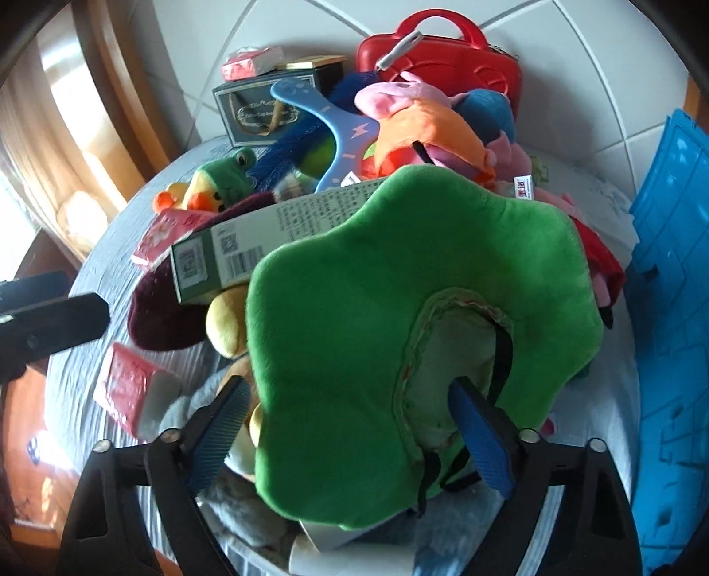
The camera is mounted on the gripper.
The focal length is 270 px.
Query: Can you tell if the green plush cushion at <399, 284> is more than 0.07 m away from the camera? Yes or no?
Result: yes
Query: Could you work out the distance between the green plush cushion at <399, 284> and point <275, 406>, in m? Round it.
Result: around 0.07 m
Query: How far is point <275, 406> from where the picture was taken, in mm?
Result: around 90 mm
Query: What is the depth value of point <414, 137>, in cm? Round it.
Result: around 21 cm
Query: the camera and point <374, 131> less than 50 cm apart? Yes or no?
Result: yes
